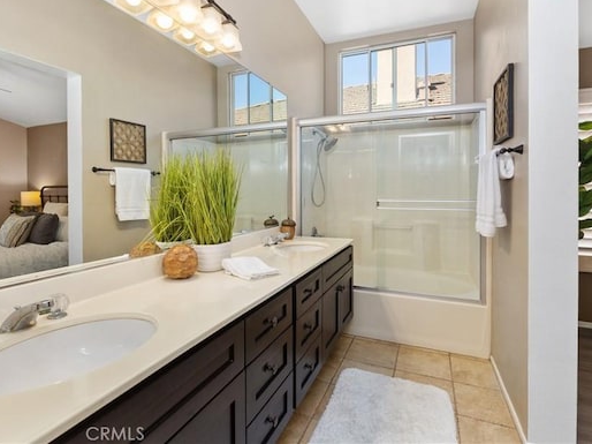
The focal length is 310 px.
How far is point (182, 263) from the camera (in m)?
1.415
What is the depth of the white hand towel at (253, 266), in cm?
151.6
